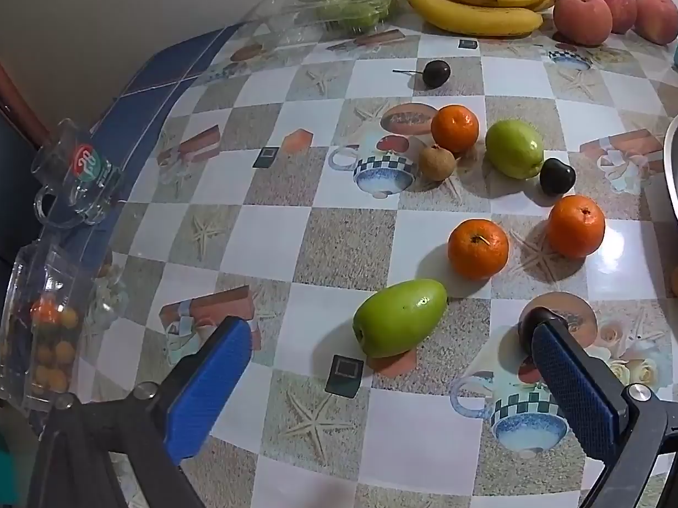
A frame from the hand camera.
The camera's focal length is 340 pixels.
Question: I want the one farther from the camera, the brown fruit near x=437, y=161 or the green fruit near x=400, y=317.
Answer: Looks like the brown fruit.

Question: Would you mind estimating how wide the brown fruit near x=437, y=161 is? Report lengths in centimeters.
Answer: About 2.7 centimetres.

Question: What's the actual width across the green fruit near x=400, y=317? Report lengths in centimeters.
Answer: 3.7 centimetres wide.

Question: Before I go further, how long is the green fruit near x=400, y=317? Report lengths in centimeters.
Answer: About 5.4 centimetres.

